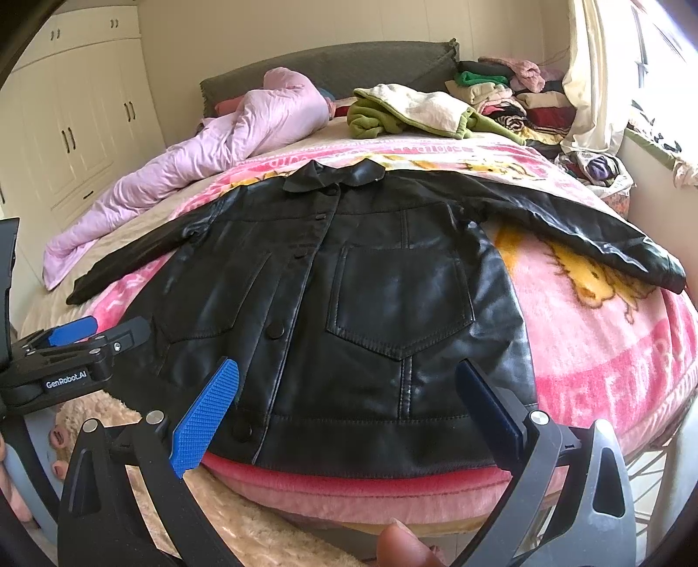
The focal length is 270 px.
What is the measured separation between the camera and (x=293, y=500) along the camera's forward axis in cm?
15.5

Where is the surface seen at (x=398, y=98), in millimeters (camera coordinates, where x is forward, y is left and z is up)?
(869, -203, 752)

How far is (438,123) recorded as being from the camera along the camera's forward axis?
825mm

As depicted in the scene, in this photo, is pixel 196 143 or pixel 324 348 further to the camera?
pixel 196 143

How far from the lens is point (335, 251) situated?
0.317 m

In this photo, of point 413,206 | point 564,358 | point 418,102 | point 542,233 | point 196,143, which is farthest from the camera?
point 418,102

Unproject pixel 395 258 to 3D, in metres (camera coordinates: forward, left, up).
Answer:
(0.294, -0.053, 0.030)

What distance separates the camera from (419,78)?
4.967 feet

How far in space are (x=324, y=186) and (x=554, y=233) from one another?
1.278 ft

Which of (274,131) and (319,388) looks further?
(274,131)

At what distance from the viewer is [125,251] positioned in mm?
426

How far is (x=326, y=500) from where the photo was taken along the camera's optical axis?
151 mm

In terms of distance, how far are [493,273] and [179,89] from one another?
2.991m

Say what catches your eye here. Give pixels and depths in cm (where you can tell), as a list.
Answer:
- black leather jacket [349, 288]: 26.1 cm
- pink blanket [611, 332]

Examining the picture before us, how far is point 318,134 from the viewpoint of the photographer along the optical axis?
1.110 m

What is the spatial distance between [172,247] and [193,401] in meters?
0.427

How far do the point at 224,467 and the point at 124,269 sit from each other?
1.431 feet

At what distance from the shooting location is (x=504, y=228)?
0.334 metres
